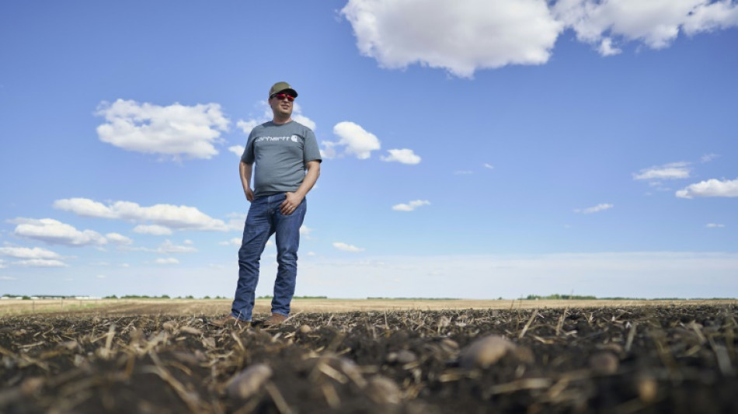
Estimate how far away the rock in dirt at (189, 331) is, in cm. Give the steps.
Edge pixels: (179, 328), (202, 333)
Physical span ≈ 20.8 cm
Span in the image = sqrt((202 - 179)^2 + (333 - 328)^2) = 24 px
Focal length ≈ 490 px
Distance from the camera = focal length * physical span / span in the image = 490 * 20.8 / 24 = 424.7 cm
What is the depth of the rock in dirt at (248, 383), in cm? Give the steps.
Edge pixels: (228, 395), (270, 368)
Physical span ≈ 22.5 cm
Span in the image = sqrt((270 - 228)^2 + (395 - 368)^2) = 50 px
Distance from the camera = focal length * physical span / span in the image = 490 * 22.5 / 50 = 220.5 cm
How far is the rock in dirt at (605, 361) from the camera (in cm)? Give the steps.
Edge pixels: (589, 363), (618, 363)
Physical span ≈ 13.0 cm
Span in the image = 618 - 589 = 29 px
Distance from the camera = focal length * physical span / span in the image = 490 * 13.0 / 29 = 219.7 cm
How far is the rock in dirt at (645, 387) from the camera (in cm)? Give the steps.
Edge pixels: (646, 375), (646, 402)
Physical span ≈ 9.9 cm
Span in the image = 402 - 375 = 27 px
Distance from the camera = focal length * physical span / span in the image = 490 * 9.9 / 27 = 179.7 cm
